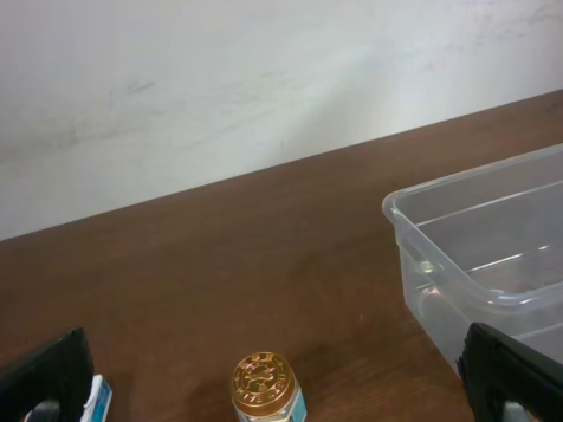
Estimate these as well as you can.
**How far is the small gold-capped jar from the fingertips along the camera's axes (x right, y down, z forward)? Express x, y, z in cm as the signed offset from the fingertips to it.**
[-0.7, 7.2, 12.1]

